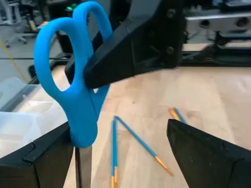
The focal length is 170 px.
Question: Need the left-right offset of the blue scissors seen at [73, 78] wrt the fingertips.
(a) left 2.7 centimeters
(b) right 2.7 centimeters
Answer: a

